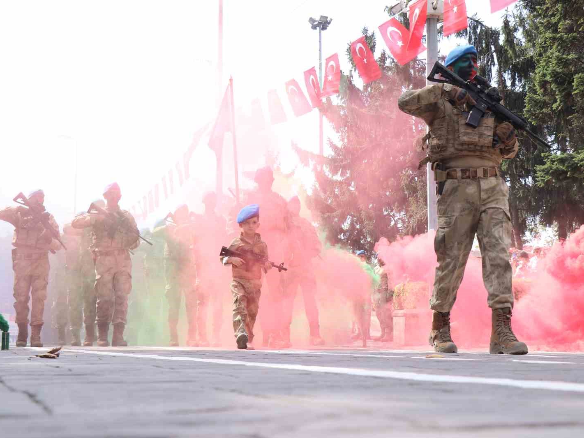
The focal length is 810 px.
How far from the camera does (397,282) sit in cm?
1328

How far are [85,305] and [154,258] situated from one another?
12.1 ft

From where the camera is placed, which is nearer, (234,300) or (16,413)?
(16,413)

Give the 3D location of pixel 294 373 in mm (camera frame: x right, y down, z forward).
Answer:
(11, 575, 3018)

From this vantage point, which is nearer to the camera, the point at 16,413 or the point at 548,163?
the point at 16,413

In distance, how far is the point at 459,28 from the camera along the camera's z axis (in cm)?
1132

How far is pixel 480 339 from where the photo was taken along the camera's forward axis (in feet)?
36.2

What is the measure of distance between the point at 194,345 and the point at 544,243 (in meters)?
14.4

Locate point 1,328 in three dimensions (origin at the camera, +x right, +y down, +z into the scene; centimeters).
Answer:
(-303, 114, 845)

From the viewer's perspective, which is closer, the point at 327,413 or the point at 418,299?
the point at 327,413

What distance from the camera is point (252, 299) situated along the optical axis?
8.67m

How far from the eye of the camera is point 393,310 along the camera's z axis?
12.8 m

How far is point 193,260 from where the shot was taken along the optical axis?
13.3 metres

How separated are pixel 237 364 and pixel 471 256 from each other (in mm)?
9074

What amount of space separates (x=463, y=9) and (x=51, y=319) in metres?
13.0

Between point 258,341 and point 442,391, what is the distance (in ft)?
35.5

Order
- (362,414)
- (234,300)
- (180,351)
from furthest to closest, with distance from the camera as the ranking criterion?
(234,300)
(180,351)
(362,414)

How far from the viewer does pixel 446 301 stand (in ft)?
18.9

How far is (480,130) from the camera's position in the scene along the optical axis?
575cm

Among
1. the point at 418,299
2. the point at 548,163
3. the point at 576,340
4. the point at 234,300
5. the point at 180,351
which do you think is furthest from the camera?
the point at 548,163

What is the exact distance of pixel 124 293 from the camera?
12.0 meters

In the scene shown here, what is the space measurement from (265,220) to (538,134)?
42.1 ft

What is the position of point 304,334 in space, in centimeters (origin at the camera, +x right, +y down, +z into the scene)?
(22, 201, 1408)
